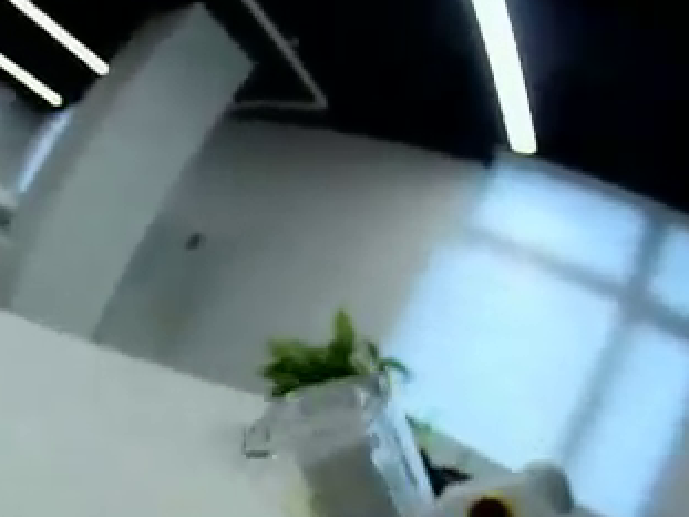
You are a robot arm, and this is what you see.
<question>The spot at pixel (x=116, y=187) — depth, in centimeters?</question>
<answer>256.7 cm</answer>
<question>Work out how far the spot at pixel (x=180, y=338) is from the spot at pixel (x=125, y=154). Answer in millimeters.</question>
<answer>1262 mm</answer>
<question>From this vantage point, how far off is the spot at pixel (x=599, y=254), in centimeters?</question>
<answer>241.0 cm</answer>
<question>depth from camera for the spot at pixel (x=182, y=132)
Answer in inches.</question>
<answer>110.6 in</answer>
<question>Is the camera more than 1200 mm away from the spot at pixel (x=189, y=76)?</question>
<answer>yep</answer>
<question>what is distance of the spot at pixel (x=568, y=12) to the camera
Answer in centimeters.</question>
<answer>191.1 cm</answer>
